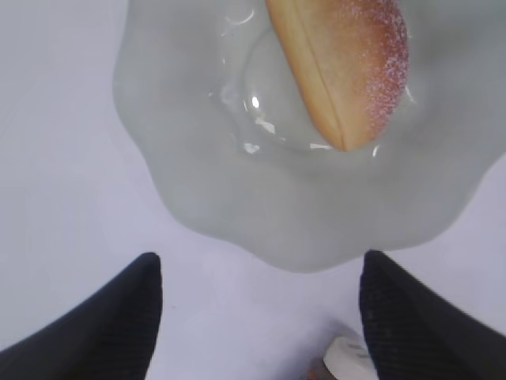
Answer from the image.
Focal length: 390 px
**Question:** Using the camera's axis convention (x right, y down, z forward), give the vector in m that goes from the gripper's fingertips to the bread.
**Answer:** [0.042, -0.095, 0.068]

